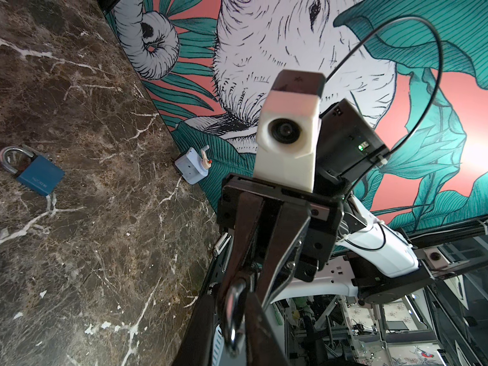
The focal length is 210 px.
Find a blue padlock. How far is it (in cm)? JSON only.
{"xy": [42, 175], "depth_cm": 29.9}
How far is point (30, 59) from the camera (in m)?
0.355
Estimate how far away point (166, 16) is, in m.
0.600
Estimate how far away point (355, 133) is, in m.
0.196
